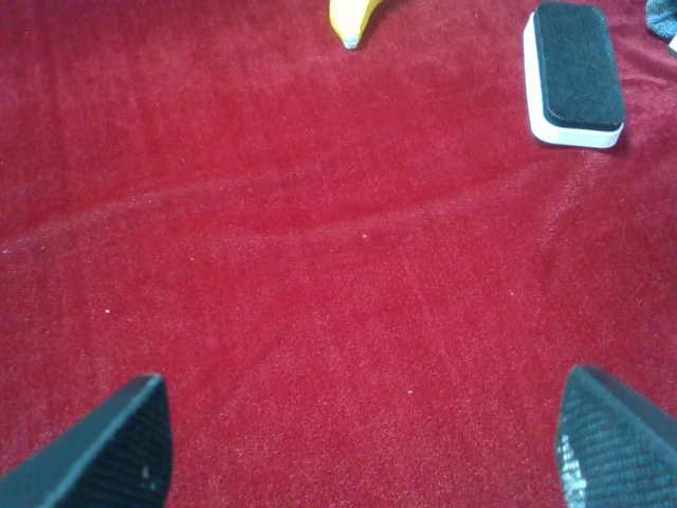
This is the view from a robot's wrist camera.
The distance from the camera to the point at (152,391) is 4.3 inches.
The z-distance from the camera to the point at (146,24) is 20.5 inches.
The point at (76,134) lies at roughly 18.1 inches from the camera.
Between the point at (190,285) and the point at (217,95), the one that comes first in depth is the point at (190,285).
